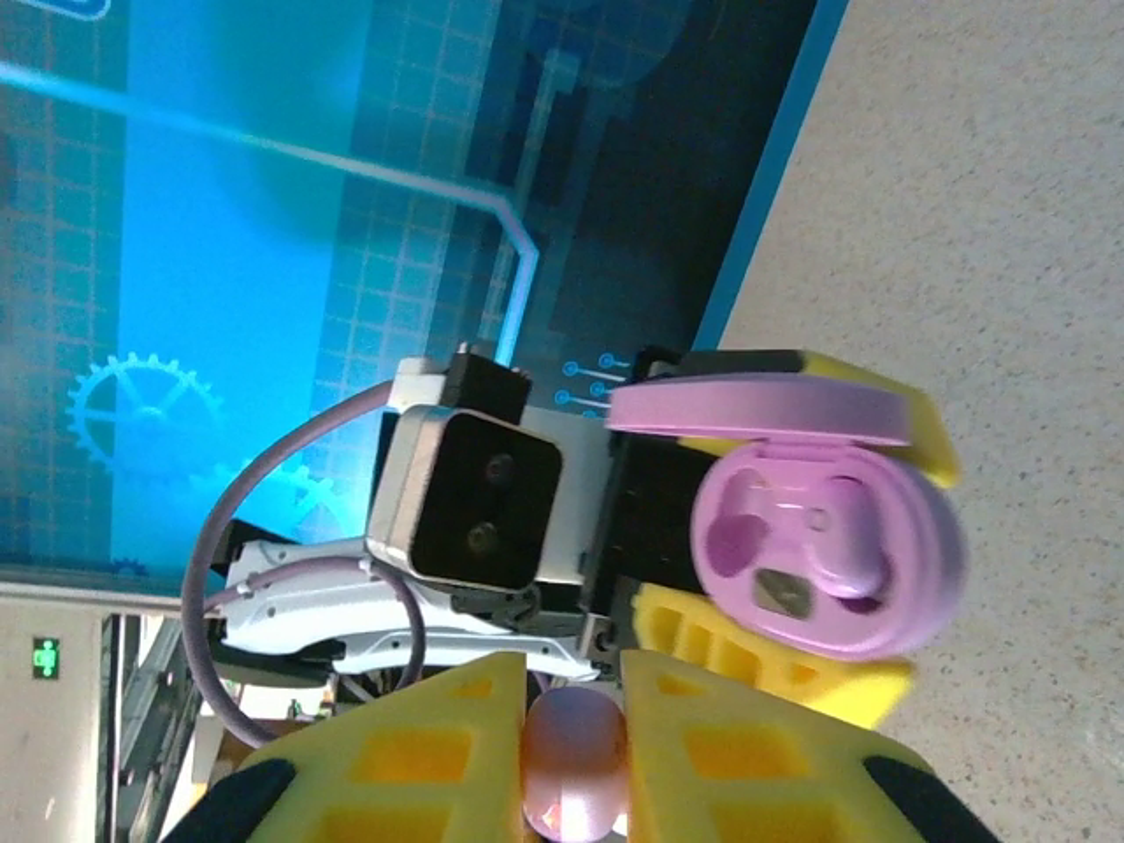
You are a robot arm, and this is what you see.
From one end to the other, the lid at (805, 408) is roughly 53 mm.
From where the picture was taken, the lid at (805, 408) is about 109 mm away.
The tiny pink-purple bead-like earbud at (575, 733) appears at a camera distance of 81 mm.
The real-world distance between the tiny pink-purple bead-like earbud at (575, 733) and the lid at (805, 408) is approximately 61 mm.
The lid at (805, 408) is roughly 10 mm across.
